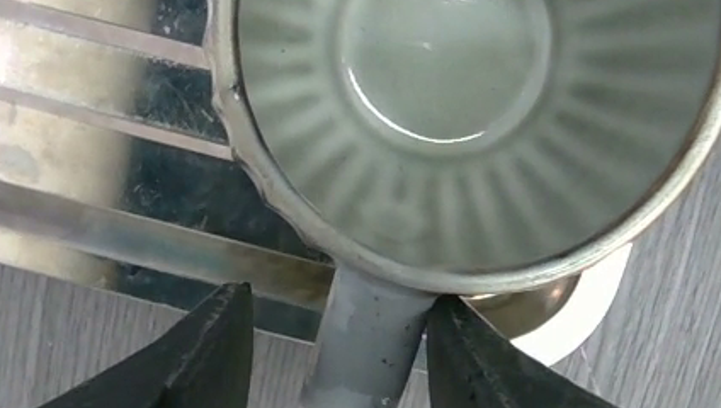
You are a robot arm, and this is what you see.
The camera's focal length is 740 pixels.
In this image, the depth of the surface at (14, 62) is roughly 19.3 centimetres.
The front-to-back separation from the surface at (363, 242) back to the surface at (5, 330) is 7.7 centimetres.
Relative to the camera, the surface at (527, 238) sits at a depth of 13.2 centimetres.
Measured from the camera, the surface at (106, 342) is 20.6 centimetres away.
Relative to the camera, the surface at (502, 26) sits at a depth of 14.3 centimetres.
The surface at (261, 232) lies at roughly 20.0 centimetres from the camera.
